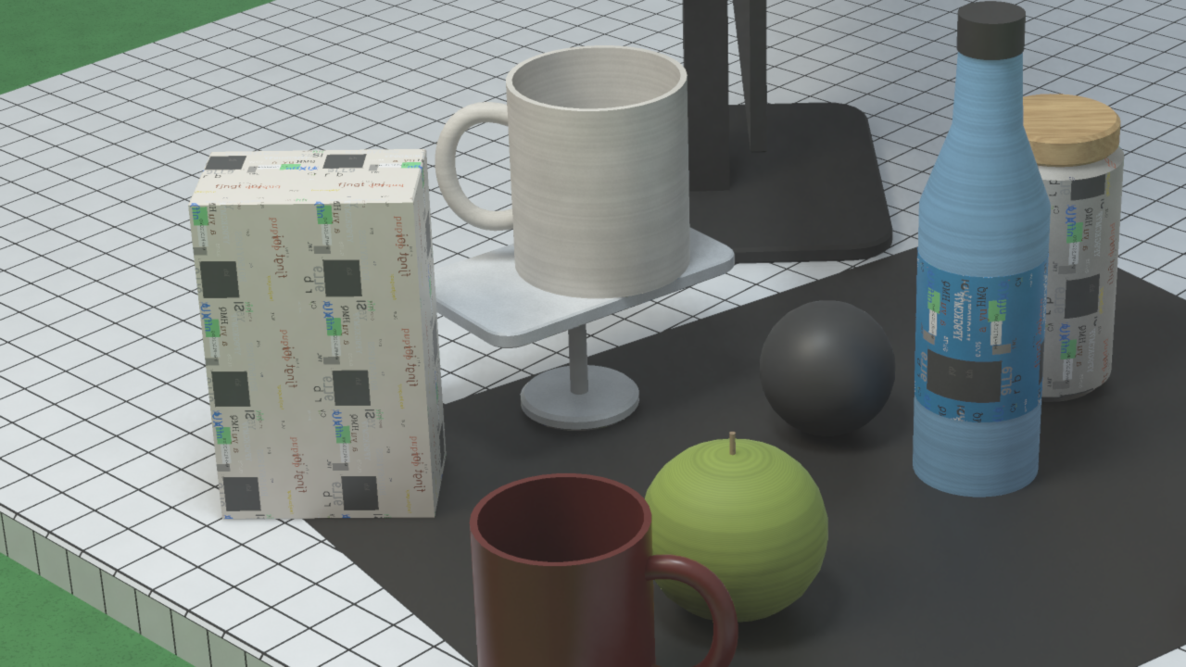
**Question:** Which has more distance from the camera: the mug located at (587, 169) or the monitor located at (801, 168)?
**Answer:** The monitor.

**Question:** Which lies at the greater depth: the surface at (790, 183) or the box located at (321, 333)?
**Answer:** The surface at (790, 183).

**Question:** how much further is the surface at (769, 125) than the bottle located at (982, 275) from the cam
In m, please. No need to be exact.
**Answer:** 0.4 m.

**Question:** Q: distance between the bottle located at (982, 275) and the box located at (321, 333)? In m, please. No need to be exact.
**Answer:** 0.3 m.

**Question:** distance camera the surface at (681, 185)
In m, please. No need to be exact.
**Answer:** 1.3 m.

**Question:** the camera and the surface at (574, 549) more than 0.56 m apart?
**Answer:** Yes.

